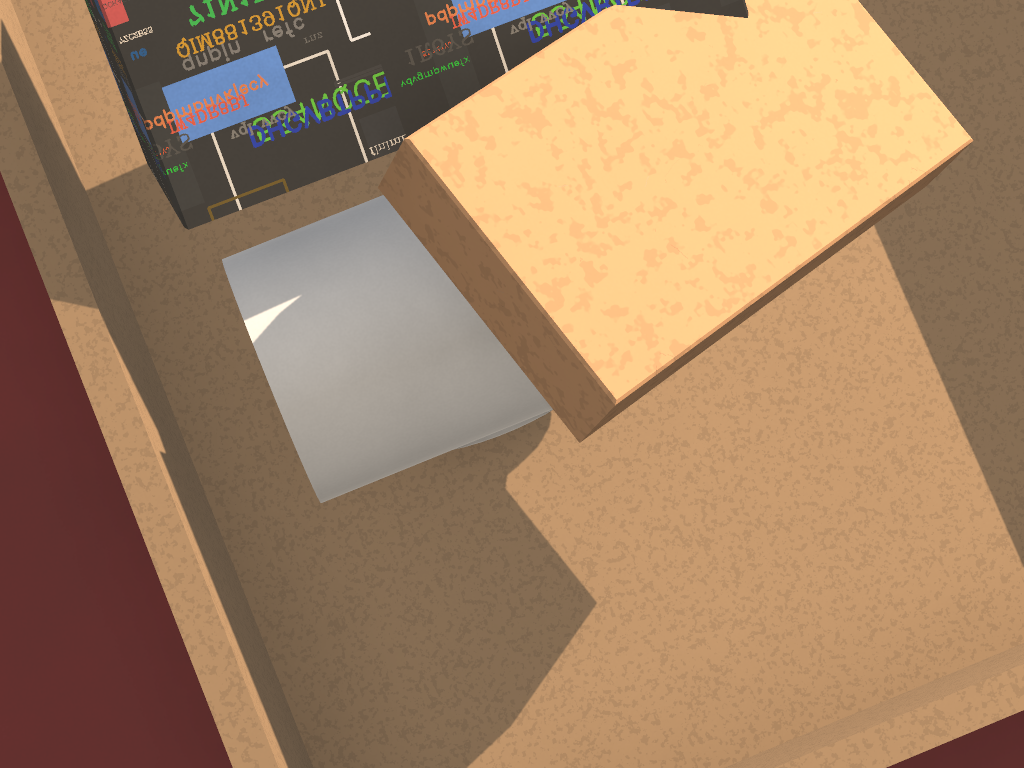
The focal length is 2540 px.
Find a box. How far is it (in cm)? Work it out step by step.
Position in the image: (664, 184)
Edge pixels: (472, 305), (867, 13)
Size in pixels = √((867 - 472)² + (305 - 13)²) = 491 px
Real size ≈ 13.1 cm
Depth = focal length · real size / size in pixels = 2540 · 13.1 / 491 = 67.8 cm
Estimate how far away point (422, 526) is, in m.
0.75
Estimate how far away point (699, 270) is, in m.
0.62
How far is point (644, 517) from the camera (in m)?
0.75
